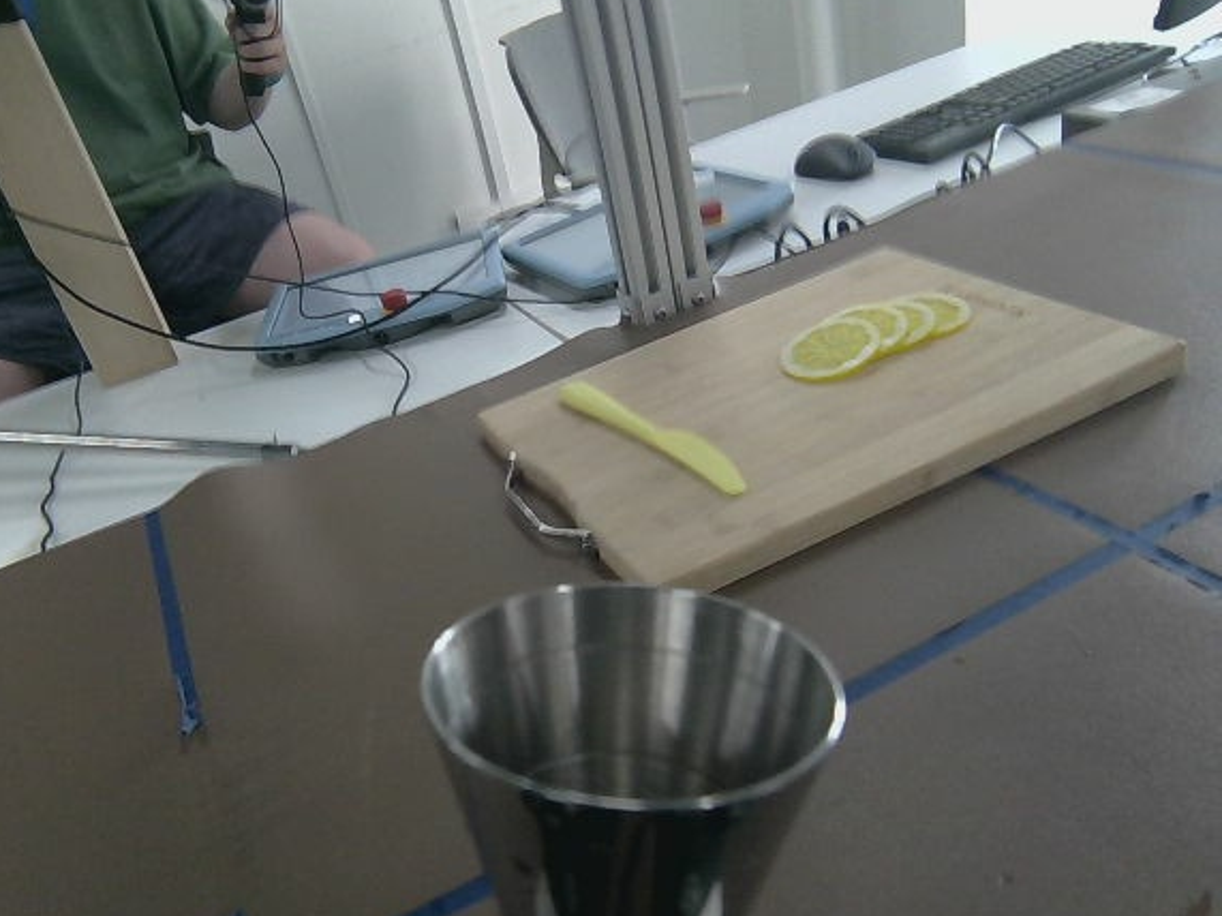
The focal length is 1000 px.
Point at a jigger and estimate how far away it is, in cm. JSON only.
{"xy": [619, 855], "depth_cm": 14.9}
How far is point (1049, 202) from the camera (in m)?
0.764
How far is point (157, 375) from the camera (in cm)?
119.9
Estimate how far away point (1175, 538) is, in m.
0.428
